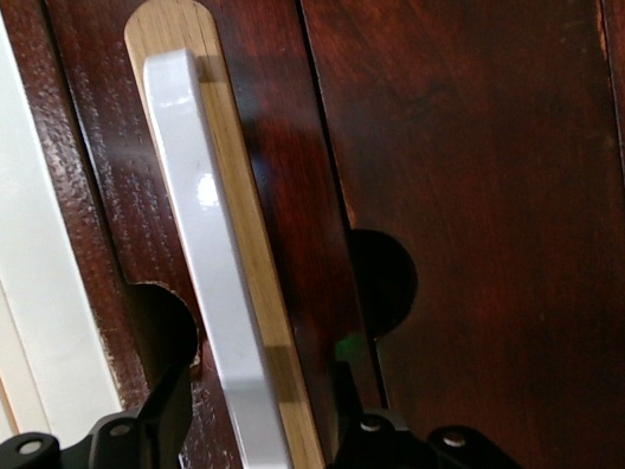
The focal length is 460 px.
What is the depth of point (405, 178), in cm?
15.5
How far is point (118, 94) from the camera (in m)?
0.15
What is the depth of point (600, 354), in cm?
16.9
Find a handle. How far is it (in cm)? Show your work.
Pixel: (176, 116)
Edges: (192, 281), (242, 269)
Apparent size = √((242 − 192)² + (281 − 269)²) = 51 px
Real size ≈ 1.4 cm
Distance = focal length × real size / apparent size = 460 × 1.4 / 51 = 12.6 cm
